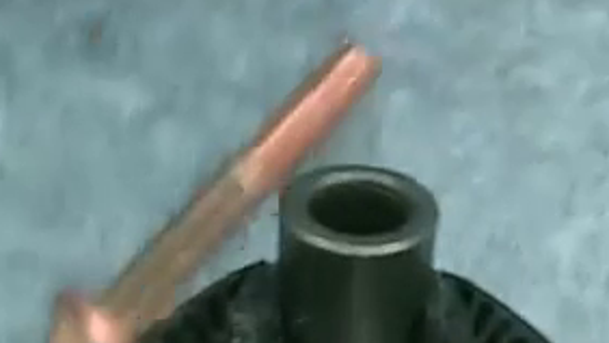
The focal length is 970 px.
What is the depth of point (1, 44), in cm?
17.7
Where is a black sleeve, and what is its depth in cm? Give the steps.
Position in the image: (355, 294)
Endpoints: (282, 313), (428, 328)
Span in the image = √((428 - 282)² + (328 - 313)²) = 147 px
Real span ≈ 1.7 cm
Depth = focal length · real span / span in the image = 970 · 1.7 / 147 = 11.2 cm
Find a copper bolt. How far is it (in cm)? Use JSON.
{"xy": [221, 210], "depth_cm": 16.7}
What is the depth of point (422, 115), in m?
0.171
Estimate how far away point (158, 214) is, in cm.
17.7
